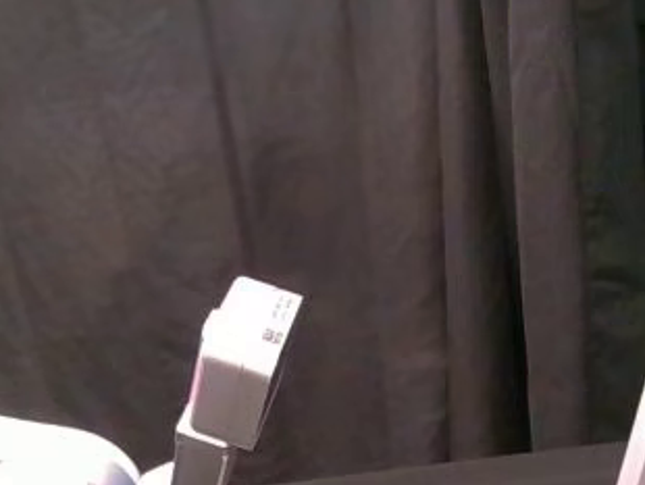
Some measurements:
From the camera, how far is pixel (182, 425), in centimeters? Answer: 26.9 cm
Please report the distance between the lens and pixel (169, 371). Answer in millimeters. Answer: 1244 mm
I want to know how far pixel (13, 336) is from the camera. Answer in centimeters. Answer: 127.6 cm
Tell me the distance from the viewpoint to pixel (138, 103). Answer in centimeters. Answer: 117.5 cm
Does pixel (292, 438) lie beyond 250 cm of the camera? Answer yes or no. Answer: no
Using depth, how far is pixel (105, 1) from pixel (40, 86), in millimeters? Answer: 154 mm
